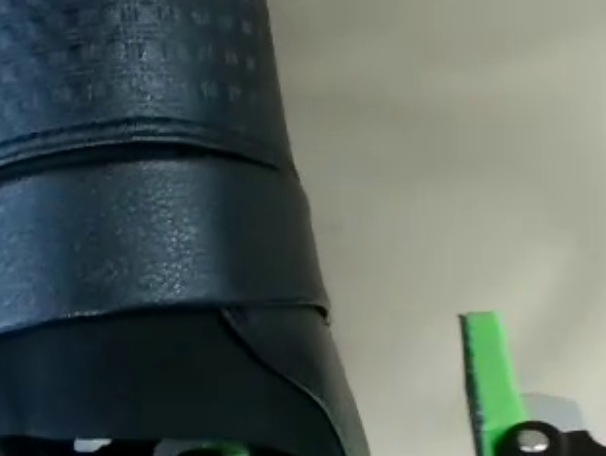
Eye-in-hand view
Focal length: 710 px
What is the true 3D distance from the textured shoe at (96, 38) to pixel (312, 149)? 0.089 meters
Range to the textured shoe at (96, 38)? 0.106 meters
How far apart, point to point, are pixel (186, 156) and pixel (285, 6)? 0.076 meters
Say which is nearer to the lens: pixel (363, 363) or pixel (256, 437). Pixel (256, 437)
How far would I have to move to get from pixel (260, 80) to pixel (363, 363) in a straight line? 0.127 meters
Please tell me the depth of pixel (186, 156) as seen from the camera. 0.107 meters
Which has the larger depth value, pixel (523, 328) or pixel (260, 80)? Pixel (523, 328)
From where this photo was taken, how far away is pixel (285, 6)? 0.168 meters
